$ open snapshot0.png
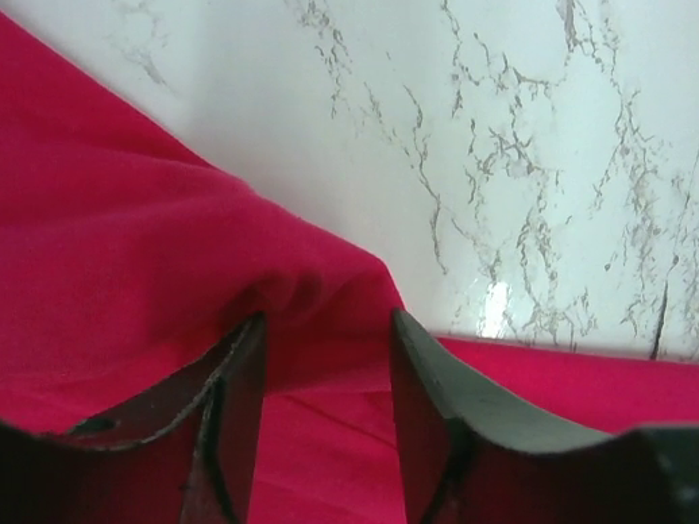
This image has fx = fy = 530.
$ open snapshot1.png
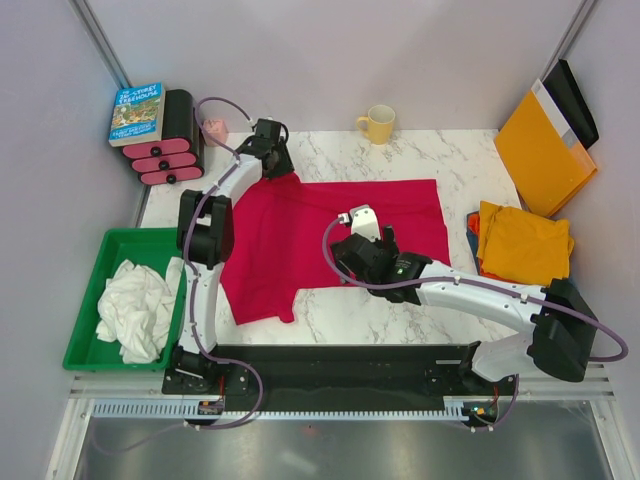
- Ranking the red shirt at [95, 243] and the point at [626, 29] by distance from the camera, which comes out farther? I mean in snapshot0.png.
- The point at [626, 29]
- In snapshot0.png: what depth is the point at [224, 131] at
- 0.171 meters
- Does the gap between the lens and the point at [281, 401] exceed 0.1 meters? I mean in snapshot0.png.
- Yes
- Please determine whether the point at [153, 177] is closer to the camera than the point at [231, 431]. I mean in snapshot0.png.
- No
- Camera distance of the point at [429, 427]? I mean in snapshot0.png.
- 0.088 meters
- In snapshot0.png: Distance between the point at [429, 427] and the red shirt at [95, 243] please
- 0.106 meters
